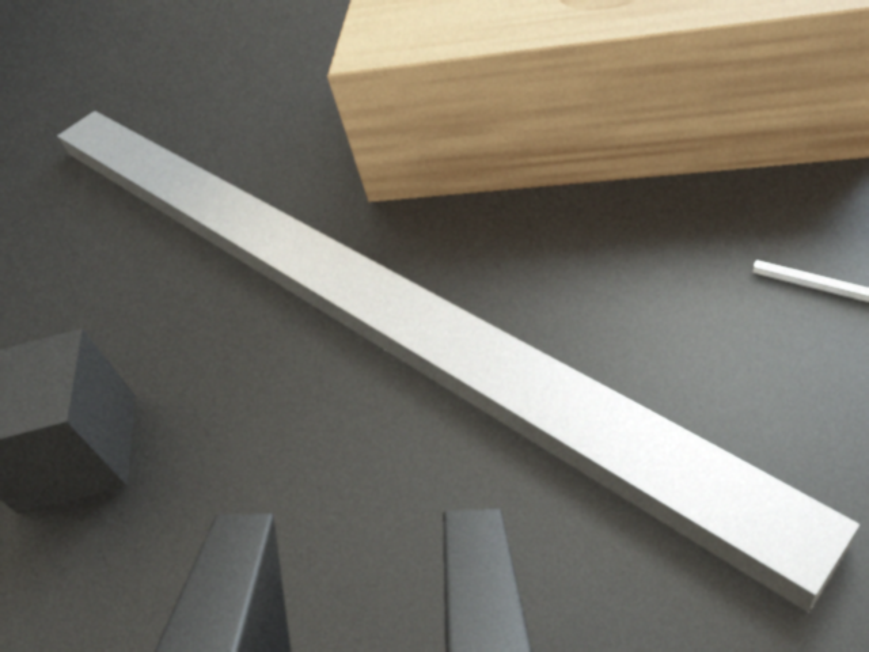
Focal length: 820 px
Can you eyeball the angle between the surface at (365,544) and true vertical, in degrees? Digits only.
90

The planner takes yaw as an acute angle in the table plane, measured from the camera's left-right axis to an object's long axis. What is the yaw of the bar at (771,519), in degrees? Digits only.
42

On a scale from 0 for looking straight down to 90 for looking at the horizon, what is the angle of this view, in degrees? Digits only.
42

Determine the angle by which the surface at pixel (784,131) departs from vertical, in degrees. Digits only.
0

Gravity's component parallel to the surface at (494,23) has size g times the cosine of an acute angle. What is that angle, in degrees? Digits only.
90

